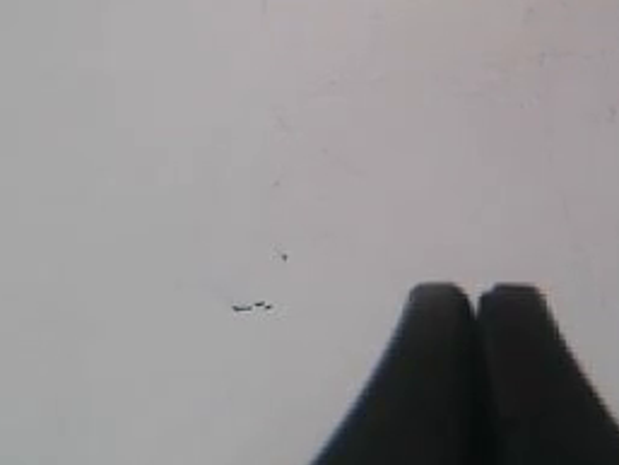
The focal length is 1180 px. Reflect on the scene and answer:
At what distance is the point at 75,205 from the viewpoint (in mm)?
455

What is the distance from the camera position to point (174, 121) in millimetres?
455

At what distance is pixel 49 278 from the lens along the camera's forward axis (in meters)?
0.437

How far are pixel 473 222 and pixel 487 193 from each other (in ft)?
0.036

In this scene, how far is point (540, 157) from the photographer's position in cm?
34.9

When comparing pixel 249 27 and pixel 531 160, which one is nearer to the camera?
pixel 531 160

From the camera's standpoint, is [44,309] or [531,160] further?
[44,309]

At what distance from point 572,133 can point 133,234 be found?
16.2 centimetres

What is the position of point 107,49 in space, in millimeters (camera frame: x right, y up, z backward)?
(-86, 78, -513)

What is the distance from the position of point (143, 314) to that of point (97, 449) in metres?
0.046

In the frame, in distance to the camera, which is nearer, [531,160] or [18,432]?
[531,160]

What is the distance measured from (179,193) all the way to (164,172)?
16 mm

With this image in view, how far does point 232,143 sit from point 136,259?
5.1 cm

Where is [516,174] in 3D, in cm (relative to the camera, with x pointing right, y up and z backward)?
(6.1, 1.7, -35.0)

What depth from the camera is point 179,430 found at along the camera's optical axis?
1.173 ft

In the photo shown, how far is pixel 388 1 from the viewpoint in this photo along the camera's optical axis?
432 millimetres

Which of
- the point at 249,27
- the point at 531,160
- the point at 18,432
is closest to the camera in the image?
the point at 531,160

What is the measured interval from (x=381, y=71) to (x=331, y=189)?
51 millimetres

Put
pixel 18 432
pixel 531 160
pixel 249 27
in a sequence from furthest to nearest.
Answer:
pixel 249 27 > pixel 18 432 > pixel 531 160

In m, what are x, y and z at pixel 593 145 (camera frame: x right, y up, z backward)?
(0.083, 0.024, -0.341)

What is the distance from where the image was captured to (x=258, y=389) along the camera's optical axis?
351mm

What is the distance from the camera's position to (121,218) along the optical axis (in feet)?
1.430

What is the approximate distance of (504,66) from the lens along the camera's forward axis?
0.380 m
